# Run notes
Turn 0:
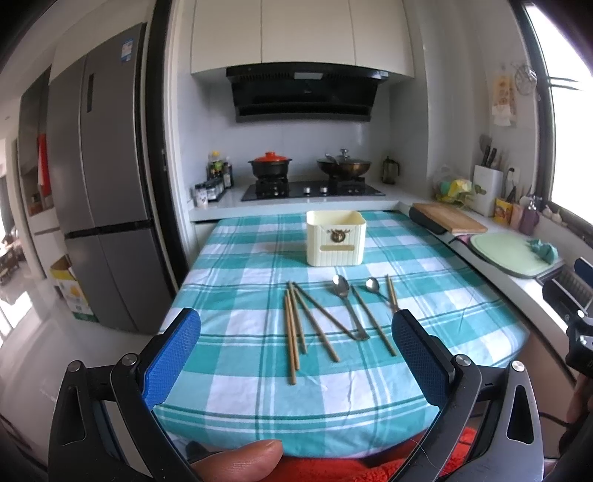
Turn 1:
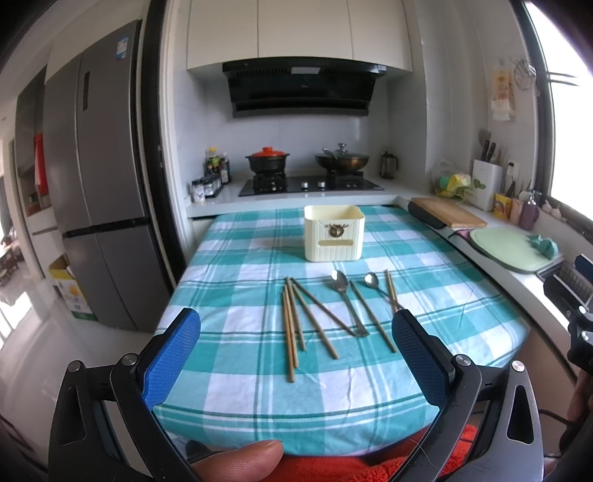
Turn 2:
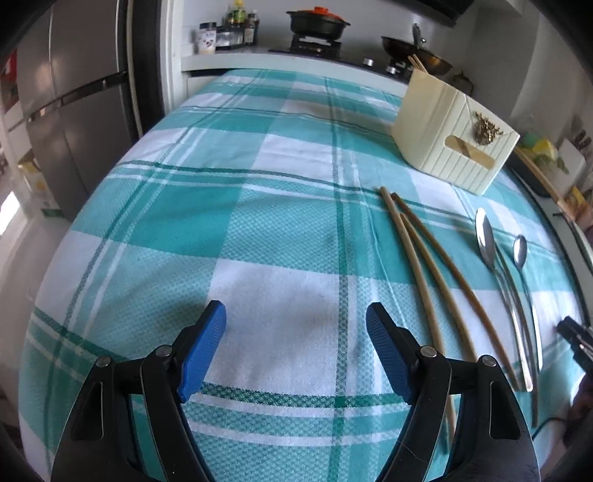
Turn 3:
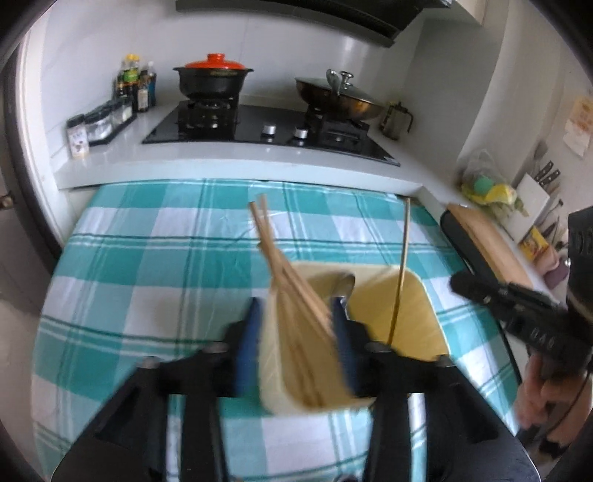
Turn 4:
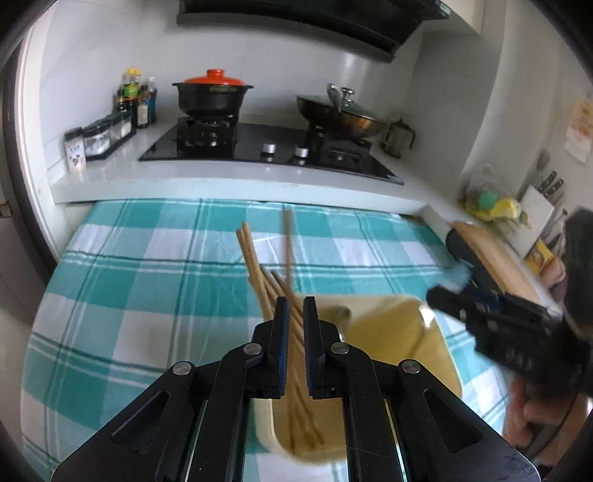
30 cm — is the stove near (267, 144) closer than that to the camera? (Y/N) N.
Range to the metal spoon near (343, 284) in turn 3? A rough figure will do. 22 cm.
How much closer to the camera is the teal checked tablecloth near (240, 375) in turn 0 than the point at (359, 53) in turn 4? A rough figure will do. 38 cm.
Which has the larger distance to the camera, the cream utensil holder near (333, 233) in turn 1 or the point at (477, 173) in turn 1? The point at (477, 173) in turn 1.
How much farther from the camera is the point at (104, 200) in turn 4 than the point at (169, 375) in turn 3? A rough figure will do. 31 cm.
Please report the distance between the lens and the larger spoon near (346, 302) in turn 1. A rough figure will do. 48 cm.
